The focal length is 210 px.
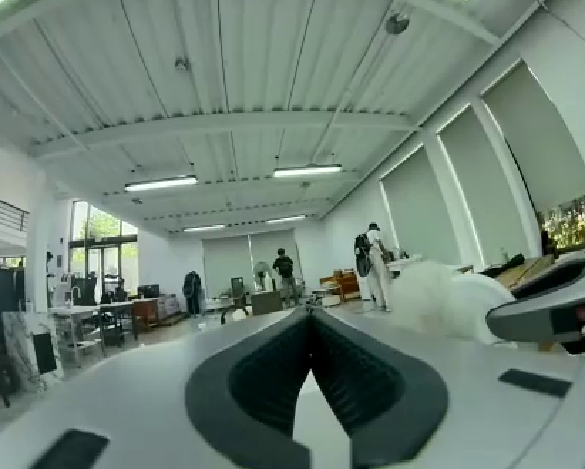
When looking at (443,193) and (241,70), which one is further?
(443,193)

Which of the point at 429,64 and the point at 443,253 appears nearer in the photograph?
the point at 429,64

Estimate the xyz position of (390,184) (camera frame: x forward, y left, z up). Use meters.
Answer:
(4.136, -2.067, 1.013)

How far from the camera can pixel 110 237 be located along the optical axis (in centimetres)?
538.0

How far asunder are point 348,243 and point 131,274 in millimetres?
6261

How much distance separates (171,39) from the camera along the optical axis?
3.960ft

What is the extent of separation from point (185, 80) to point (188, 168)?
1876mm

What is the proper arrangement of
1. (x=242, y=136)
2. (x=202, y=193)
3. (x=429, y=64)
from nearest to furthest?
(x=429, y=64), (x=242, y=136), (x=202, y=193)

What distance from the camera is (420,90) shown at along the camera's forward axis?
2.173 metres

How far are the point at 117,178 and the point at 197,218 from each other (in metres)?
2.329

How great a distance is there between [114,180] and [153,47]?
2851mm

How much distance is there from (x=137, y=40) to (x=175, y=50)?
0.348 meters

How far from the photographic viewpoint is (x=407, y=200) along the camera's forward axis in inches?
147.26

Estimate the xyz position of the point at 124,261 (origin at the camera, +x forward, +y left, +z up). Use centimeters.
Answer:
(545.3, 486.7, -92.4)

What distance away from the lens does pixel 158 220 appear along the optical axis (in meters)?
5.069

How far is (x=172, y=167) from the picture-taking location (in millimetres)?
3233

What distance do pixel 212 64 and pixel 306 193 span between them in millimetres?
3904

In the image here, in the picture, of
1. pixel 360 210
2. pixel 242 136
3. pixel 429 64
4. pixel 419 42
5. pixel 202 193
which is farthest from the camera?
pixel 360 210

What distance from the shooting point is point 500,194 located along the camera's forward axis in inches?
78.66

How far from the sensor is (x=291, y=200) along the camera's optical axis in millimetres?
5520

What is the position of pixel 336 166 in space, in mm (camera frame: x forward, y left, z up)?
(3538, -769, 1184)

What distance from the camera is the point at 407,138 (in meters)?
3.250

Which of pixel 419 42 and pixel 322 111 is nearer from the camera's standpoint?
pixel 419 42
